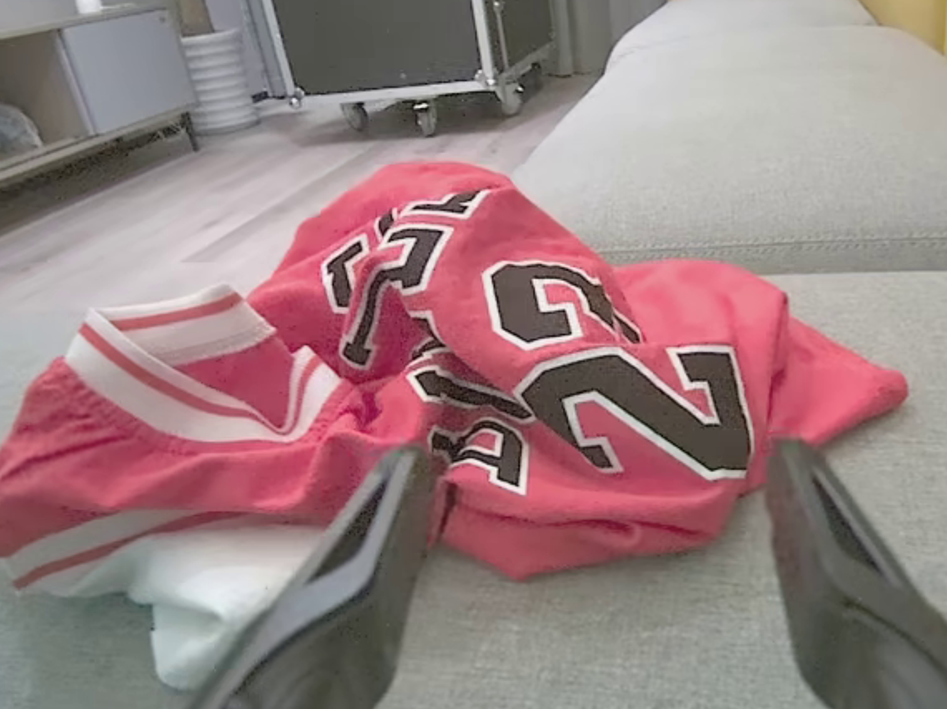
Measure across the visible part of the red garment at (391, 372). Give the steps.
Real span ≈ 27.6 cm
Edges: (30, 386), (856, 356)
Span in pixels = sqrt((856 - 30)^2 + (386 - 356)^2) = 827 px
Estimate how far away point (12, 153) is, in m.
2.39
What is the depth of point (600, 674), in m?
0.22
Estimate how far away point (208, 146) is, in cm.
297.8
